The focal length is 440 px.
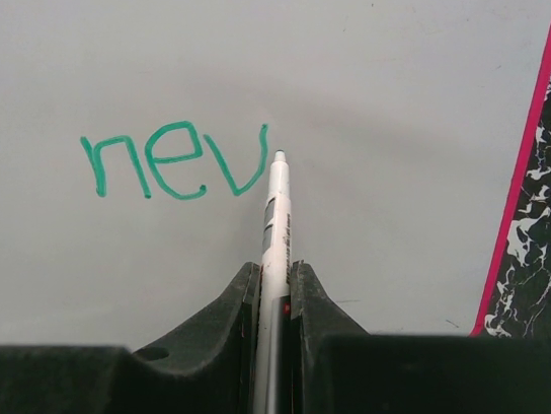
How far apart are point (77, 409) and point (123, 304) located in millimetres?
234

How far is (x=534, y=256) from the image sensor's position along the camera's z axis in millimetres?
352

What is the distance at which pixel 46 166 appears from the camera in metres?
0.20

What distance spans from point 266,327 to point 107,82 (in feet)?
0.40

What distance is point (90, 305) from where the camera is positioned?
25.0 cm

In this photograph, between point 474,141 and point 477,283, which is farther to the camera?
point 477,283

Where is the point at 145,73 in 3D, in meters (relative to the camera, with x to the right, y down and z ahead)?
(-0.052, -0.054, 0.182)

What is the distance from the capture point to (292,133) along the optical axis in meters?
0.20

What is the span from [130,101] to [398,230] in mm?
152

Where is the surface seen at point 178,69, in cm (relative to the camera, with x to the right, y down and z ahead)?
(-3.9, -5.6, 18.2)

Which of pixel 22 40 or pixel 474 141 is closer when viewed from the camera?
pixel 22 40

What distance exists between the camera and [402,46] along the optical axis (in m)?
0.19

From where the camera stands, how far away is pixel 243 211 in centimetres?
22.5

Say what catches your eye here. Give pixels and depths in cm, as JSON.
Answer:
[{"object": "white pen", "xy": [278, 216], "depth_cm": 15.6}]

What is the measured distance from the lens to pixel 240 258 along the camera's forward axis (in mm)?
242

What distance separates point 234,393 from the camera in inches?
3.23

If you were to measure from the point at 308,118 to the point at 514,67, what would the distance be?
0.10m

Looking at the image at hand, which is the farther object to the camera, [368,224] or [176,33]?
[368,224]
